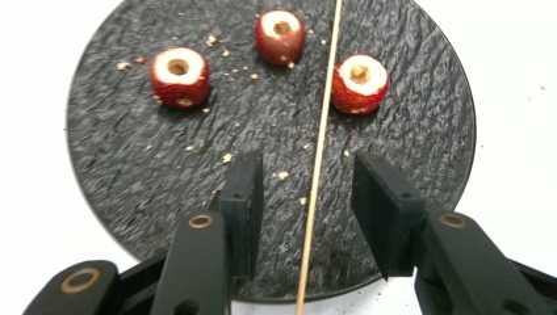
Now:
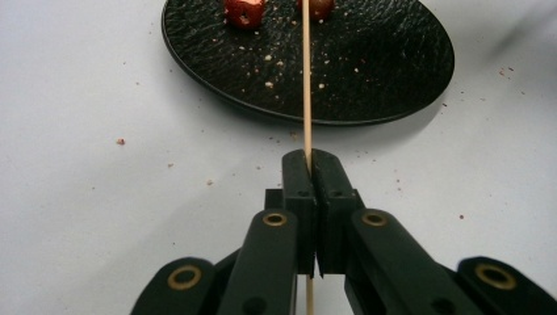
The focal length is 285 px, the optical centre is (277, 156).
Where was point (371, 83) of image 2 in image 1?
hidden
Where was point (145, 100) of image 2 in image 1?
[79, 259]
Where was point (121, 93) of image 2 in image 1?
[45, 254]
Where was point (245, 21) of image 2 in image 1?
[185, 103]
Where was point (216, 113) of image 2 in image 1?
hidden
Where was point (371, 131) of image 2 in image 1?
hidden
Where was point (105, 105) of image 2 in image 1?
[28, 281]
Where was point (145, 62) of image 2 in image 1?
[67, 189]
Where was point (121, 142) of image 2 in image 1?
out of view
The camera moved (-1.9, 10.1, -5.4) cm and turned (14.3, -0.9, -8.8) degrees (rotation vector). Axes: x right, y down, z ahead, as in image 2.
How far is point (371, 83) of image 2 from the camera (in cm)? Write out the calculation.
In image 1: hidden, so can't triangulate
Depth by eye ≈ 18.8 cm
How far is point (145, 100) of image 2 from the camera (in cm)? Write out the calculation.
In image 1: (79, 259)
Lens distortion: small
Corrected for the turn = (79, 259) rotated by (-14.3, 0.9, 8.8) degrees = (42, 310)
Parallax in y = 310 - 100 = 210 px
Pixels from centre = 310 - 156 = 154 px
Depth = (focal length × move down - pixels from centre × move ahead) / parallax = (285 × 10.1 - 154 × (-5.4)) / 210 = (2878.5 - (-831.6)) / 210 = 3710.1 / 210 = 17.7 cm
